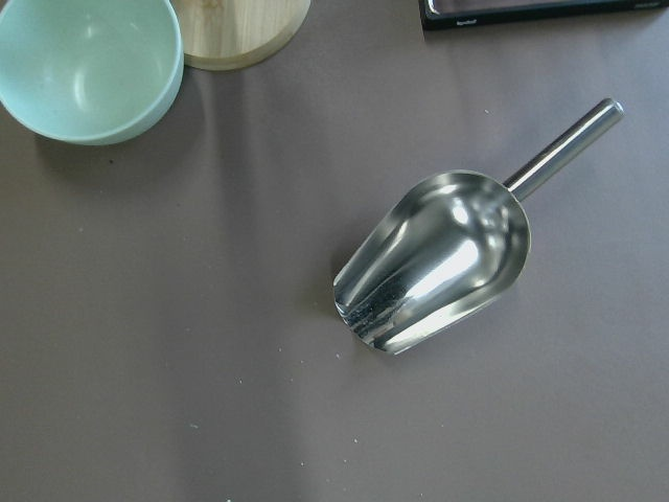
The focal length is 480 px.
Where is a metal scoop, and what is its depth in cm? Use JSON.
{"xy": [450, 248], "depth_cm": 34.7}
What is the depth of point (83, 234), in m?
0.38
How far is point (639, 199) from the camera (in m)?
0.38
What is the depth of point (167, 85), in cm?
32.9
